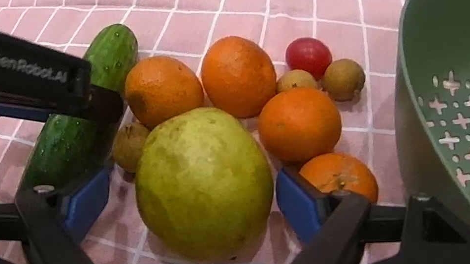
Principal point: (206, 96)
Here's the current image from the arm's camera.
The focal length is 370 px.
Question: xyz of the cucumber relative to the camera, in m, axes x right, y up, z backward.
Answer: (-0.063, -0.032, -0.181)

